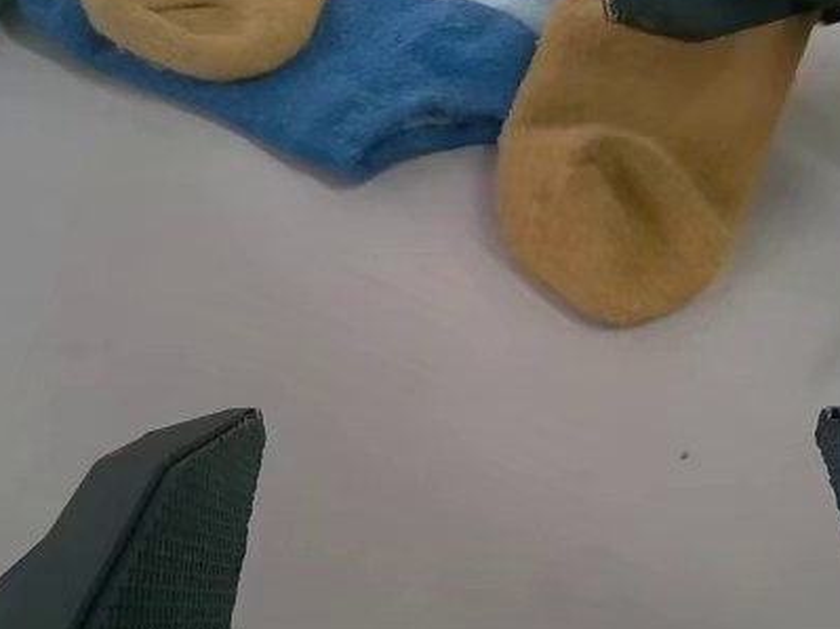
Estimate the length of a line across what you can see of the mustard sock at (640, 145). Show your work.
Real size ≈ 7.1 cm
Edge pixels: (513, 98), (754, 188)
Apparent size = sqrt((754 - 513)^2 + (188 - 98)^2) = 257 px
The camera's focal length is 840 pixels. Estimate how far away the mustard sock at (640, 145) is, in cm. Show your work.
Depth = focal length * real size / apparent size = 840 * 7.1 / 257 = 23.2 cm
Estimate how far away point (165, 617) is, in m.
0.072
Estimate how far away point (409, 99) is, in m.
0.227
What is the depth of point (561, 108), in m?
0.229
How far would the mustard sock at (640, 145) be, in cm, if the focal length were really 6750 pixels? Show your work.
Depth = focal length * real size / apparent size = 6750 * 7.1 / 257 = 186.5 cm
